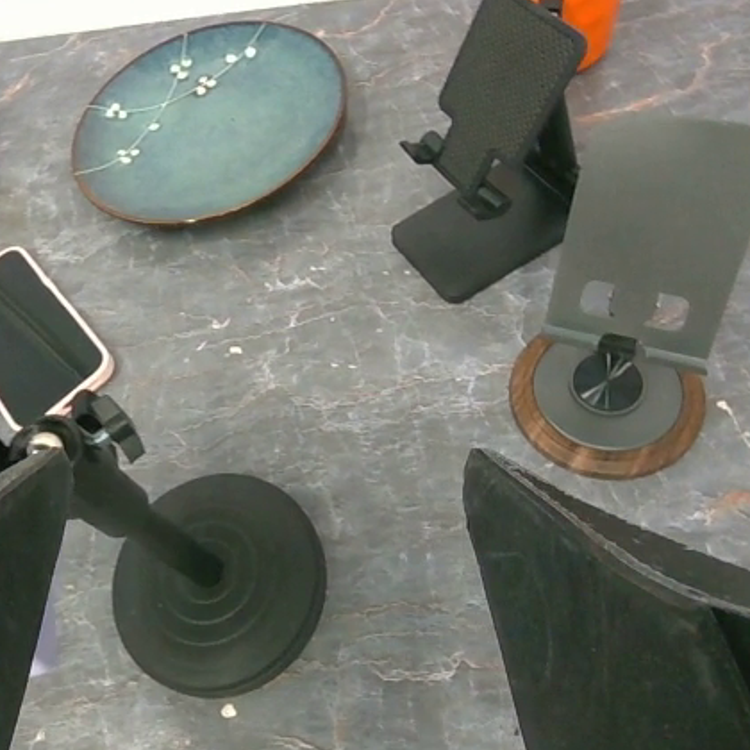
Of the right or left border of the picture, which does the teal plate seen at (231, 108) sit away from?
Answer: Right.
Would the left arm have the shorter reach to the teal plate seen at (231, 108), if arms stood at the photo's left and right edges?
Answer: Yes.
